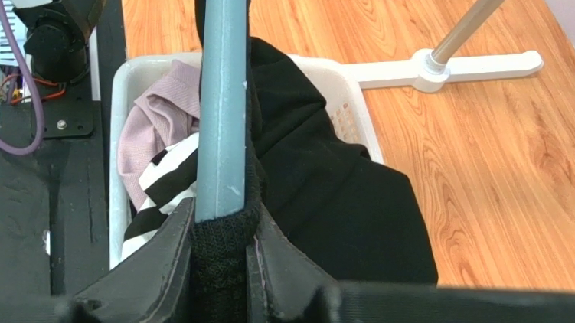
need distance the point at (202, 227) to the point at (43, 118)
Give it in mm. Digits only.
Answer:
480
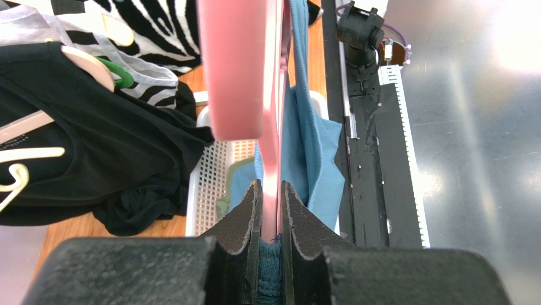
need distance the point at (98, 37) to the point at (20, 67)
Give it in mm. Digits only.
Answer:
86
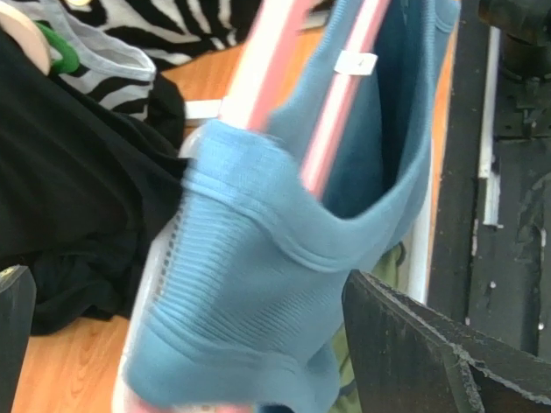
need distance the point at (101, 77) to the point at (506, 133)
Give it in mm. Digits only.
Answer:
436
